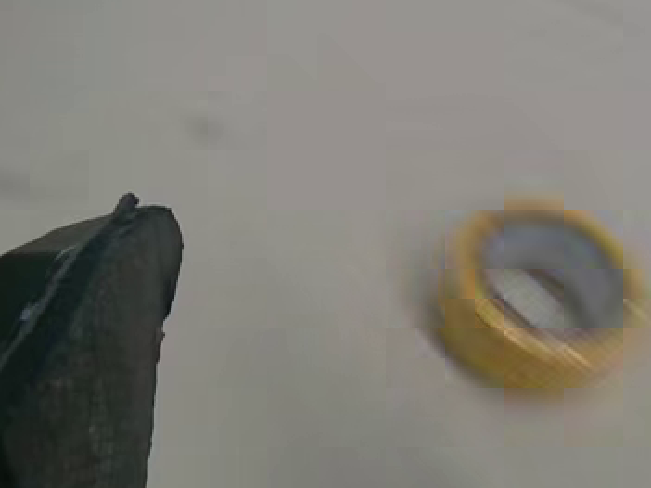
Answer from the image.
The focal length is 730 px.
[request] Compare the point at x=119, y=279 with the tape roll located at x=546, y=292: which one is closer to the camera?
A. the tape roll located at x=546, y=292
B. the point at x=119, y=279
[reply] B. the point at x=119, y=279
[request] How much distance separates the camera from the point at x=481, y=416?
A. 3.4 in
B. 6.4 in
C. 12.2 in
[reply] B. 6.4 in
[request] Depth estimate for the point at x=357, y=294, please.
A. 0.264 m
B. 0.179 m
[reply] B. 0.179 m
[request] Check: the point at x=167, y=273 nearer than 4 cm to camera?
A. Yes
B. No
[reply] B. No
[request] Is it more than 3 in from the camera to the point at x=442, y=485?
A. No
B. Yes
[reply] B. Yes
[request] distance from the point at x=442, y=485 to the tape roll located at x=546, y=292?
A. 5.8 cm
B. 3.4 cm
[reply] A. 5.8 cm
